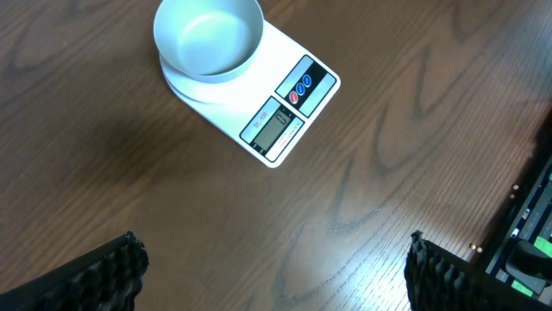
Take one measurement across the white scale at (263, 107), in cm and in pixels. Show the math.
Actual span ~ 15.2 cm
Edge pixels: (211, 122), (281, 32)
Apparent span = sqrt((281 - 211)**2 + (122 - 32)**2) = 114 px
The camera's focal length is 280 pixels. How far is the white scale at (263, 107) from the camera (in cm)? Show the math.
Depth = focal length * actual span / apparent span = 280 * 15.2 / 114 = 37.3 cm
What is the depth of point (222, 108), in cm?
35.1
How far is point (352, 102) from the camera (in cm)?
38.4
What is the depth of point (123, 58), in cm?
38.4
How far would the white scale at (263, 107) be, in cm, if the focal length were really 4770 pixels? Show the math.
Depth = focal length * actual span / apparent span = 4770 * 15.2 / 114 = 636.0 cm
